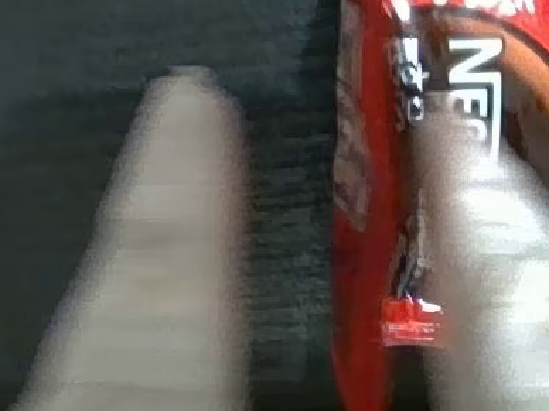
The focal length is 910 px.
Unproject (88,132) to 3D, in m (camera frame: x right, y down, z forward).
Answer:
(-0.029, -0.011, 0.139)

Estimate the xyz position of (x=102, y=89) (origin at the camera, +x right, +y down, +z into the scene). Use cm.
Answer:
(-2.6, -1.8, 13.7)

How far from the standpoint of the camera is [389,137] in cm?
12.7

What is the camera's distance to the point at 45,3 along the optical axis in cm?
13.3

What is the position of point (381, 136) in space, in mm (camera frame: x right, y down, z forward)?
(15, -10, 127)

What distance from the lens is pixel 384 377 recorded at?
0.455 feet

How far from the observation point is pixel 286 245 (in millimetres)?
143

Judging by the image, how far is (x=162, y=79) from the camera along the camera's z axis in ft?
0.45

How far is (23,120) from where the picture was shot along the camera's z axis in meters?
0.14

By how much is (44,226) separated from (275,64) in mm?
46

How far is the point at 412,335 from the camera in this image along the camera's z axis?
0.456ft

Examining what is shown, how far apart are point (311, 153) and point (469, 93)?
0.03 metres

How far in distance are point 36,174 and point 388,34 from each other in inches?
2.32

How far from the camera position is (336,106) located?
13.6cm

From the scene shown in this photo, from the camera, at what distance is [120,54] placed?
134 millimetres
